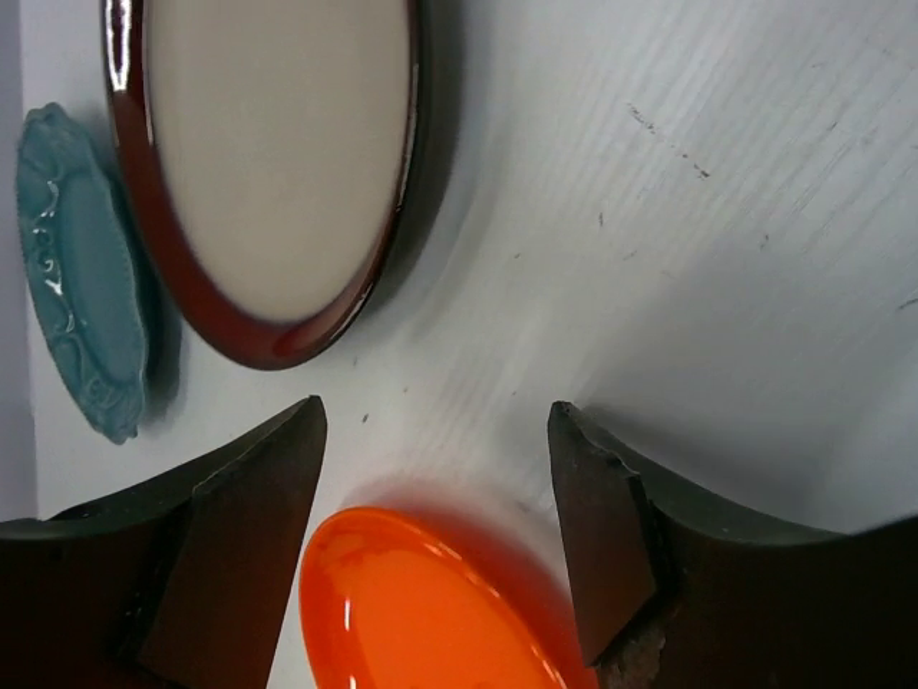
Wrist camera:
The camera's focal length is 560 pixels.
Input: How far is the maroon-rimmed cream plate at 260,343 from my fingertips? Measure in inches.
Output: 4.0
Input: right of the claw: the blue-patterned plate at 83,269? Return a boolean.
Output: false
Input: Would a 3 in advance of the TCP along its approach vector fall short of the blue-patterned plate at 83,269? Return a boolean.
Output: true
